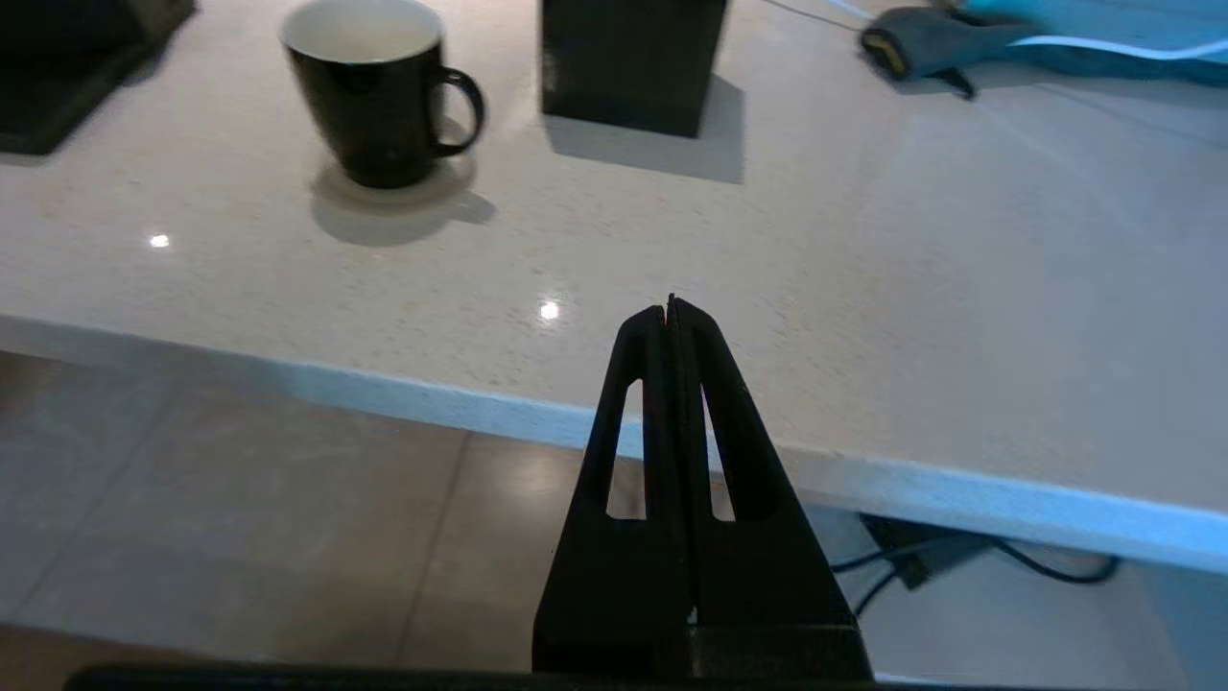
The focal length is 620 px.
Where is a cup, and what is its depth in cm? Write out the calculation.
Position in the image: (378, 86)
Edges: (314, 120), (444, 46)
Size in pixels = sqrt((444 - 314)^2 + (120 - 46)^2) = 150 px
Actual size ≈ 9.1 cm
Distance from the camera = focal length * actual size / size in pixels = 620 * 9.1 / 150 = 37.6 cm
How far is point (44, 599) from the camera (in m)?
1.067
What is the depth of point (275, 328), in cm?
32.8
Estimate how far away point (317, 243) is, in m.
0.368
